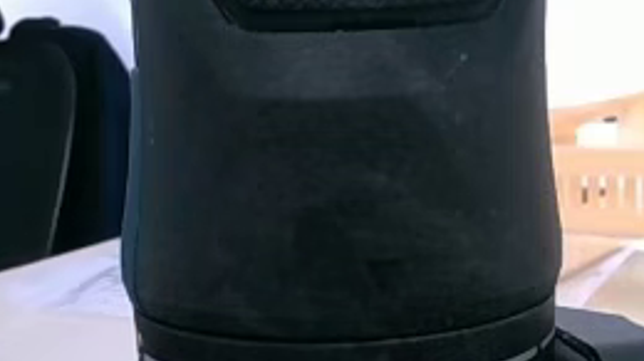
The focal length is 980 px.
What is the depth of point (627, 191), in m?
0.48
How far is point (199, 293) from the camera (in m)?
0.07
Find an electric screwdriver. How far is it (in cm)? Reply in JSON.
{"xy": [343, 221], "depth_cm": 7.1}
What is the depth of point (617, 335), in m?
0.08
